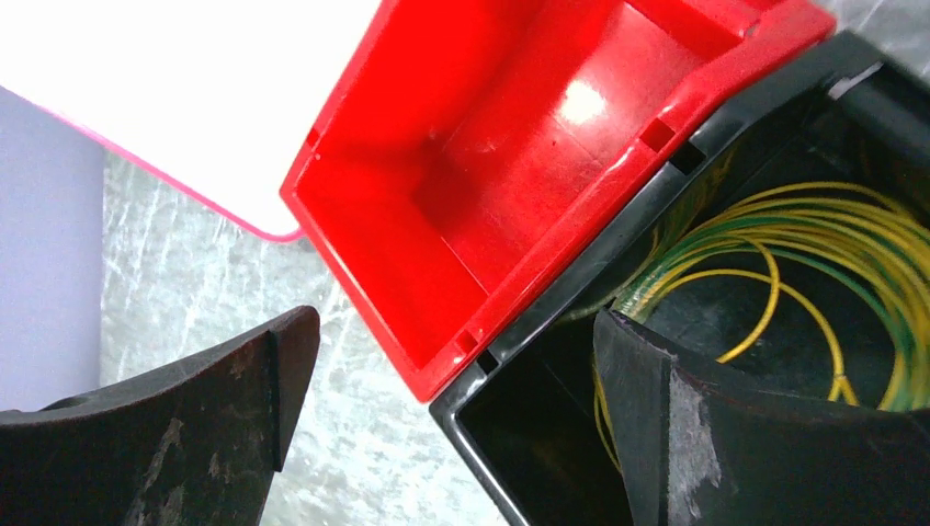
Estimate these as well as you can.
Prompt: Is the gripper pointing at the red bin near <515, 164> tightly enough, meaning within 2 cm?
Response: no

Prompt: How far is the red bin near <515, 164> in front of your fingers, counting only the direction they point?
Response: around 0.108 m

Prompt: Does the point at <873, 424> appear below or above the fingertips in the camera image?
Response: below

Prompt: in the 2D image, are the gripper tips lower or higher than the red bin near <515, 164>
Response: lower

